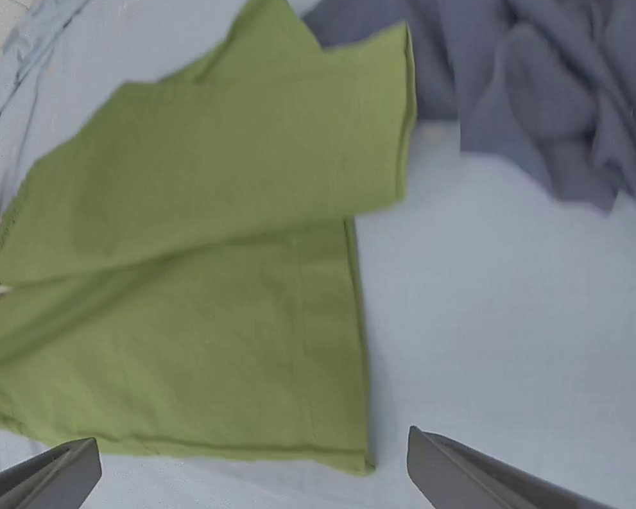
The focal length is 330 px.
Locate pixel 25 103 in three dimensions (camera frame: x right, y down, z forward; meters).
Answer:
(-0.617, -0.354, 0.516)

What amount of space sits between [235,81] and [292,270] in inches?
4.89

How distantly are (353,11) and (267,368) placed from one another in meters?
0.196

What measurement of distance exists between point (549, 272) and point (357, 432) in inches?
3.74

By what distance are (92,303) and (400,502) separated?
222 millimetres

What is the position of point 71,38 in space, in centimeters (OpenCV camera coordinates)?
(-42.1, -40.9, 43.8)

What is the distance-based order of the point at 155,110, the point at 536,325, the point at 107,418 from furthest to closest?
the point at 155,110
the point at 107,418
the point at 536,325

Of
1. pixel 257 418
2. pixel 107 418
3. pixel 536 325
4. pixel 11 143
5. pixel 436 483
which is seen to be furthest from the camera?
pixel 11 143

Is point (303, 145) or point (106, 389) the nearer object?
point (303, 145)

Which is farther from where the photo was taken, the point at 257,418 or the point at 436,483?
the point at 257,418

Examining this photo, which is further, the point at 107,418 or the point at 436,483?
the point at 107,418

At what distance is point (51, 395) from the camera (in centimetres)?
20.1

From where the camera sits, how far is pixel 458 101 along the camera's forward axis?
0.383ft

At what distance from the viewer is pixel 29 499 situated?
3.9cm

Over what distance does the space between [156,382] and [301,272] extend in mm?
106

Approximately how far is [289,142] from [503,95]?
9.4cm

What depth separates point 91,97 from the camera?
318mm

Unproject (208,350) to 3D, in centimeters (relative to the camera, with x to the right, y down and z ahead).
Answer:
(-5.5, 4.9, 16.0)

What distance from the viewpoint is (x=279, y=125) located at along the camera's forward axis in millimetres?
161

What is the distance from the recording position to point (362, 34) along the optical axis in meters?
0.160

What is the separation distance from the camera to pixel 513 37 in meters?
0.104

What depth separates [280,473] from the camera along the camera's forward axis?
13.8 cm

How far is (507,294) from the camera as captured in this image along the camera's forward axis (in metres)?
0.119
